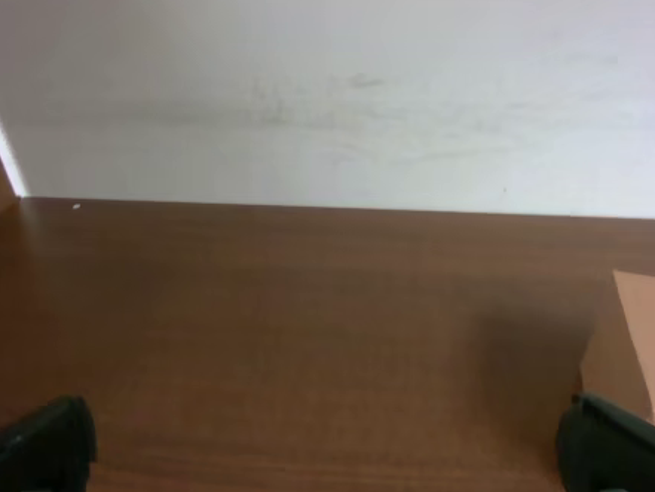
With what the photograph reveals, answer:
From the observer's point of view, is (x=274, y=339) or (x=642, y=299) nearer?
(x=642, y=299)

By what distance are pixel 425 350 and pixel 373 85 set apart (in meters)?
0.329

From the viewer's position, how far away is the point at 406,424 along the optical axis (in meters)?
0.365

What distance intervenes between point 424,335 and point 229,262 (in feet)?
0.801

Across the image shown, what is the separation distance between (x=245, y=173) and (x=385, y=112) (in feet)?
0.687

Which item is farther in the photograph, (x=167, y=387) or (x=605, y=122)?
(x=605, y=122)

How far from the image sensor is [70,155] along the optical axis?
695mm

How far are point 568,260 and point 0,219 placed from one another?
74.8 centimetres

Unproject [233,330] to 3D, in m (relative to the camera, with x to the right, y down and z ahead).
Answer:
(-0.090, 0.081, 0.465)

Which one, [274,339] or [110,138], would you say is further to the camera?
[110,138]

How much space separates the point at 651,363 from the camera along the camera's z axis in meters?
0.271

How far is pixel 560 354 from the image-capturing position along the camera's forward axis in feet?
1.381

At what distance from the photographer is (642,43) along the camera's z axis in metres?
0.522

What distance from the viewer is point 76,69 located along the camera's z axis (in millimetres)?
627

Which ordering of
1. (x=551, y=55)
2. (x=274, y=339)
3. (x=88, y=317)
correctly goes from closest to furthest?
(x=274, y=339) < (x=88, y=317) < (x=551, y=55)

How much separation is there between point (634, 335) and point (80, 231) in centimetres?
62.8

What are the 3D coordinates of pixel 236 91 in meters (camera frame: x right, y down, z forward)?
(-0.115, -0.196, 0.613)

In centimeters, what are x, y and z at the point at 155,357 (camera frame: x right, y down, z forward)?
(-15.5, 10.0, 43.6)

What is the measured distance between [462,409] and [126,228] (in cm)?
48.5

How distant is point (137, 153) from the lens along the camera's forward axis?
680 mm

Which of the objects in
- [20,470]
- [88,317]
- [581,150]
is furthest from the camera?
[581,150]

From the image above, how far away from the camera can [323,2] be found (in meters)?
0.545

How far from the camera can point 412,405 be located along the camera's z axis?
0.380 metres
